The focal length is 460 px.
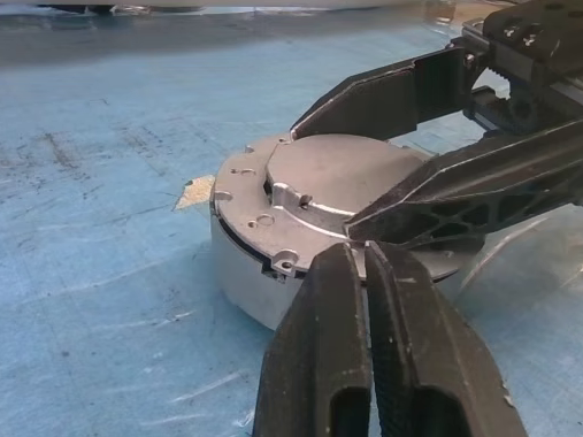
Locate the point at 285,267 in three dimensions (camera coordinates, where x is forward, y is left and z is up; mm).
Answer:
(126, 1, -14)

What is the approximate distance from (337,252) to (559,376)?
0.11 m

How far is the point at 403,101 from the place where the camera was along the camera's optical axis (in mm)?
171

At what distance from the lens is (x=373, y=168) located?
149 millimetres

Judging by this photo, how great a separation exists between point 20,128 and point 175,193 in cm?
13.5

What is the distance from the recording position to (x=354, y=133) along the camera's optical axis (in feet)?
0.56

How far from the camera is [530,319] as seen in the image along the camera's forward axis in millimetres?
169

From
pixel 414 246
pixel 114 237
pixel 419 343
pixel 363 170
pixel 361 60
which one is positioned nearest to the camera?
pixel 419 343

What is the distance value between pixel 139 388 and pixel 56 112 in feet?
0.82

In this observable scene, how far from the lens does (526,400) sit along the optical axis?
13.8cm

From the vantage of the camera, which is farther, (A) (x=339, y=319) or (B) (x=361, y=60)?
(B) (x=361, y=60)

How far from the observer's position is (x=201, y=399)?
128 mm

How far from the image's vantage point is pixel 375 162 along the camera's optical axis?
15.2cm

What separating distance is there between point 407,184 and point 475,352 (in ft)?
0.21

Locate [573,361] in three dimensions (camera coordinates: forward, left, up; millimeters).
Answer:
(152, -99, -50)

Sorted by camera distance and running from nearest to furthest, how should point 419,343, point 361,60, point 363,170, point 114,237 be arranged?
point 419,343
point 363,170
point 114,237
point 361,60

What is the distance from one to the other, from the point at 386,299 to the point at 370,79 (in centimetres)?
11.0

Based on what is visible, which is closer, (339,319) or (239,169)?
(339,319)

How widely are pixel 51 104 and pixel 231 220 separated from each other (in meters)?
0.26

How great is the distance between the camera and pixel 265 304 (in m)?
0.13

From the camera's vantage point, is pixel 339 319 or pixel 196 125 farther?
pixel 196 125

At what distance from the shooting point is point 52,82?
371 millimetres

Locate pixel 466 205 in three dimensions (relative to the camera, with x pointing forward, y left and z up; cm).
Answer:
(11.5, -4.5, 0.3)
